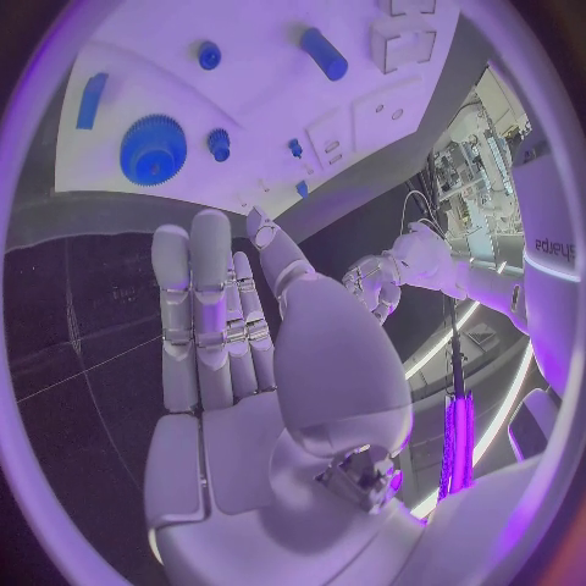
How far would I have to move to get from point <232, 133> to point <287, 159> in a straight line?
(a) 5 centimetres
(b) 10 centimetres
b
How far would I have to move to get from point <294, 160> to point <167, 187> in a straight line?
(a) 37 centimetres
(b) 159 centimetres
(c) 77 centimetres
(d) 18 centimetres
d
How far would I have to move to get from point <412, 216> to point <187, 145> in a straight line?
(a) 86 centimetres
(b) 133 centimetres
a
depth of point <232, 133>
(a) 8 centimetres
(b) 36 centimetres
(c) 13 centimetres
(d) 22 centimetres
c
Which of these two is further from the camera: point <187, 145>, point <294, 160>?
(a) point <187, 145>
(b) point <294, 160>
b
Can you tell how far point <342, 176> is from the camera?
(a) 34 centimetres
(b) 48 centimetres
a
